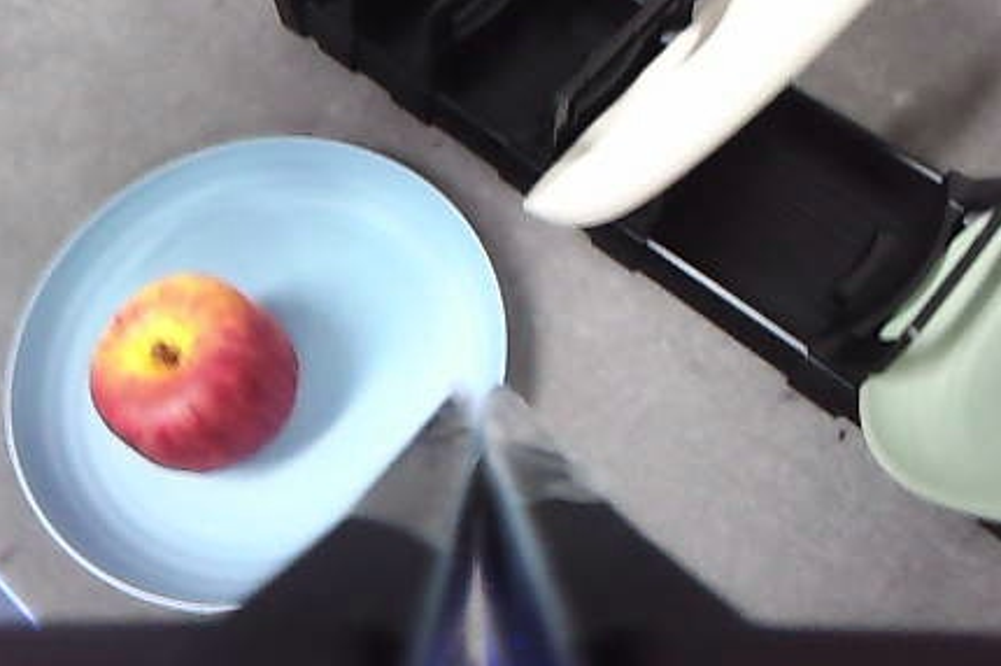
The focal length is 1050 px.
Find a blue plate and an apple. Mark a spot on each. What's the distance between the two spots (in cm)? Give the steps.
Blue plate: at (375, 278), depth: about 45.0 cm
Apple: at (194, 371), depth: about 36.6 cm
Gap in the image plane: about 6.1 cm
Depth gap = 45.0 - 36.6 = 8.4 cm
Distance = sqrt(gap in the image plane^2 + depth gap^2) = sqrt(6.1^2 + 8.4^2) = 10.4 cm
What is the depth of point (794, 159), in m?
0.470
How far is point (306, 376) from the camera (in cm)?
43.2
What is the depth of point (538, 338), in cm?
44.1
